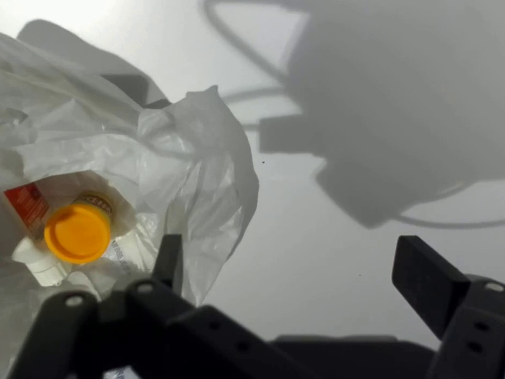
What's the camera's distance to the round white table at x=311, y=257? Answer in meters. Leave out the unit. 0.420
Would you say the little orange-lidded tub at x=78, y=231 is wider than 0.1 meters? no
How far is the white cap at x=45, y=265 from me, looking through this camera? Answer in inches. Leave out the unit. 13.2
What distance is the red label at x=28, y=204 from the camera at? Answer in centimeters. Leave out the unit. 32.4
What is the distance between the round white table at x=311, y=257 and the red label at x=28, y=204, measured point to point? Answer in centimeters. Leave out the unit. 27.7
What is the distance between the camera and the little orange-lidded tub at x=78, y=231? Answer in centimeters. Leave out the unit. 31.7
